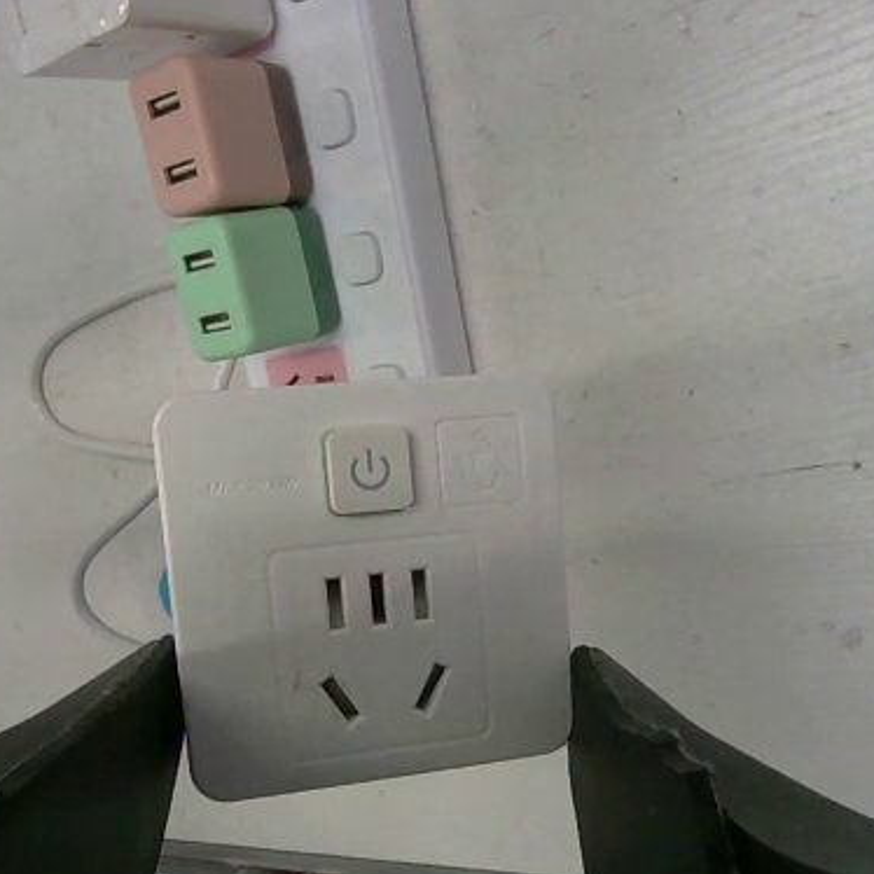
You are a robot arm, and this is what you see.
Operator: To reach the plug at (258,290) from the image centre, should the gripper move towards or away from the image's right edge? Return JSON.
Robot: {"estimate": "away from"}
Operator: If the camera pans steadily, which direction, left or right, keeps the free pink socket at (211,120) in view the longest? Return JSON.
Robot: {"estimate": "left"}
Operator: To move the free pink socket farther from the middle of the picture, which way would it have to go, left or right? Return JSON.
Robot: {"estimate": "left"}
